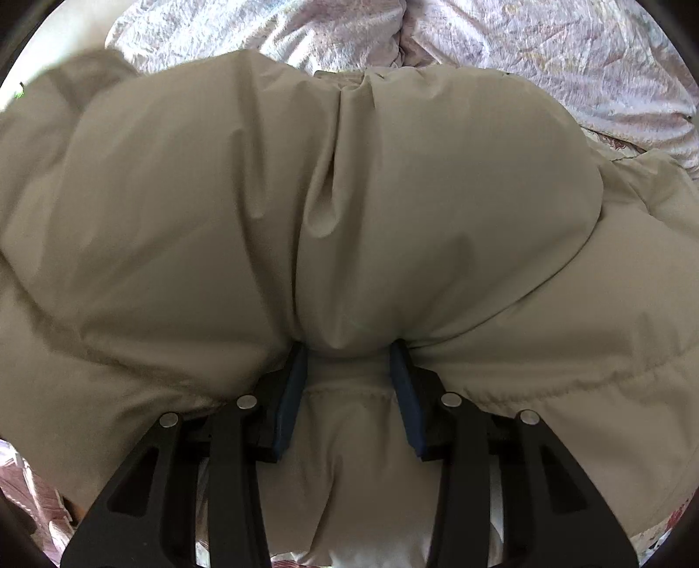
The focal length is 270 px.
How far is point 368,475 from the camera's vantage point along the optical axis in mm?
77

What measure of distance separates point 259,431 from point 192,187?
7.0cm

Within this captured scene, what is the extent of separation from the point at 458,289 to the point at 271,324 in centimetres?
6.7

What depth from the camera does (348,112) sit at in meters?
0.079

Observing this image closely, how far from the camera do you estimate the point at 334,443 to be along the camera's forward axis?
0.282 ft

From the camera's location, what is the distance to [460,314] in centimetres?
9.2

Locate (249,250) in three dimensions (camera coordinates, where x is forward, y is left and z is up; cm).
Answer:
(8.1, 3.1, 1.0)

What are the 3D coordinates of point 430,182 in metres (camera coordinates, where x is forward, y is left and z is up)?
(0.077, -0.026, 0.031)

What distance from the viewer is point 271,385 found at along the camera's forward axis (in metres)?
0.079

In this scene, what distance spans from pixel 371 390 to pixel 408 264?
2.06 inches

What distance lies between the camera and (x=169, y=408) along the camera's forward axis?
0.215 ft

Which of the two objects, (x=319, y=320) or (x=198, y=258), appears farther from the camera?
(x=319, y=320)

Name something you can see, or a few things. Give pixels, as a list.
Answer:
- pillows (545,47)

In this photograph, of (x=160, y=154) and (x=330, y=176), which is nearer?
(x=160, y=154)

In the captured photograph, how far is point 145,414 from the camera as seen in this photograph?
60mm

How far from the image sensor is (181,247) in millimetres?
65

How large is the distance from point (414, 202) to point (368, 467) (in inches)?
3.59

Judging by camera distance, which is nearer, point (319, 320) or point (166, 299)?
point (166, 299)
